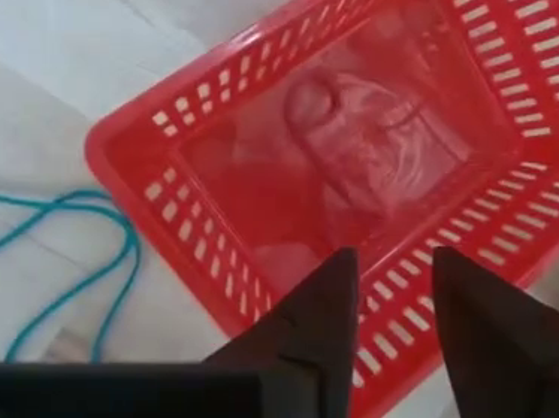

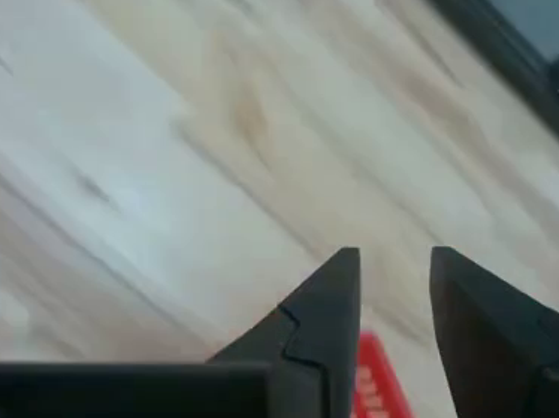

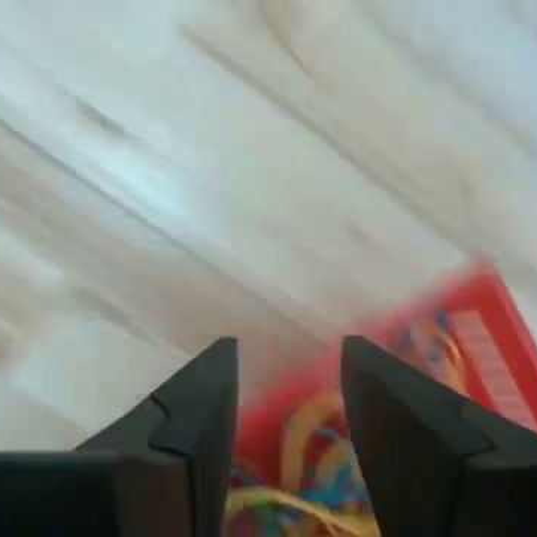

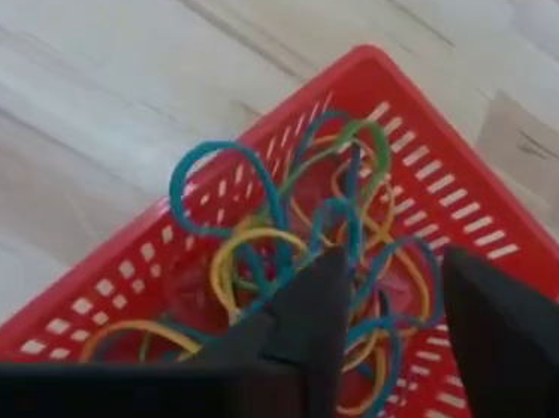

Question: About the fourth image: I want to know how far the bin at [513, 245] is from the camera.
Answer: roughly 18 cm

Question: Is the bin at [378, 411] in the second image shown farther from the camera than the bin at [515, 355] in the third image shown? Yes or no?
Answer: yes

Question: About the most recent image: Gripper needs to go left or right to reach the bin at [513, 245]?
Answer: right

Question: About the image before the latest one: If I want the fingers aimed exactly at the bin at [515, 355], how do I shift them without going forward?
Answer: right: 9 cm and down: 3 cm

